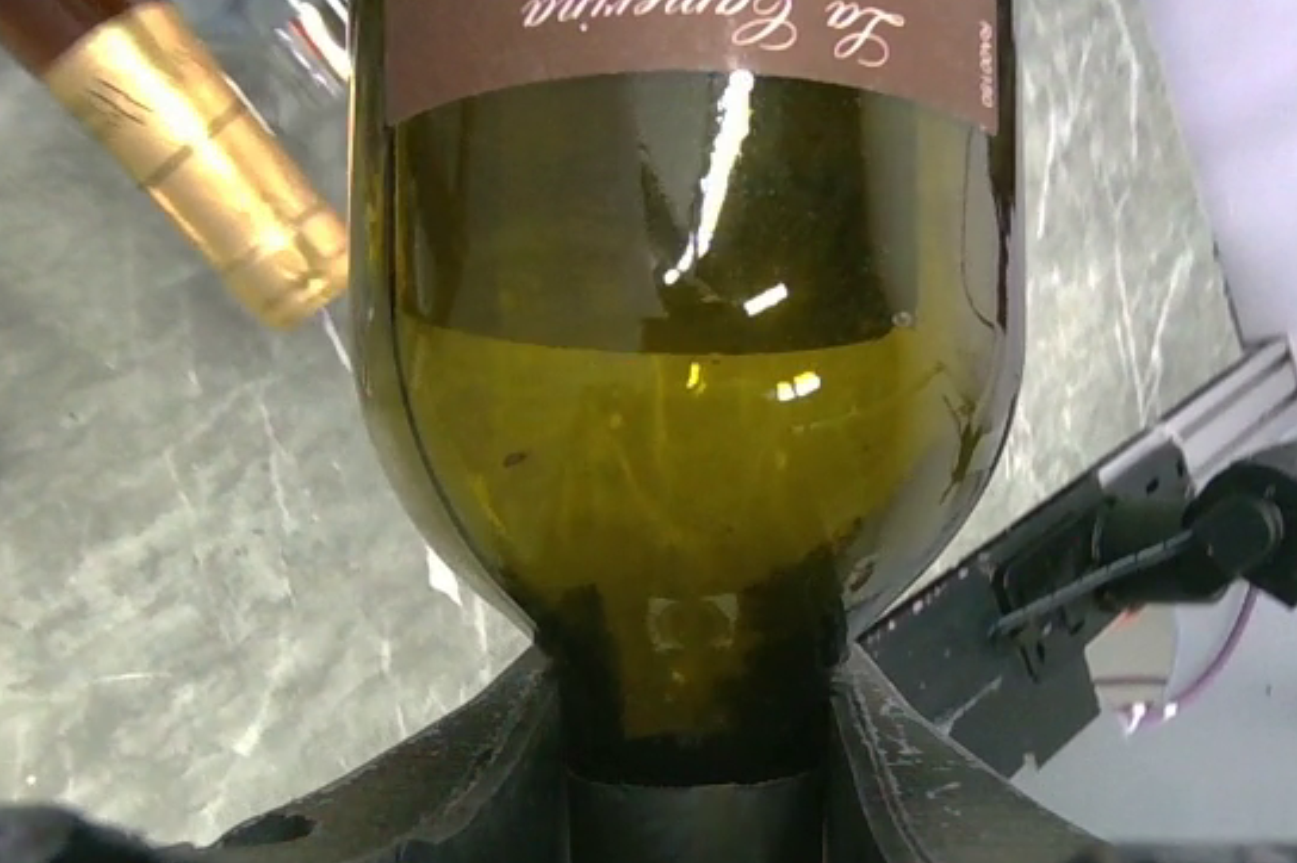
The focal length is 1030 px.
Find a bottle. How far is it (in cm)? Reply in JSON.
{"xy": [63, 3], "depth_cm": 19.2}
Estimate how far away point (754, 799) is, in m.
0.108
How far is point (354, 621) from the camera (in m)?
0.359
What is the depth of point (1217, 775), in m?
0.680
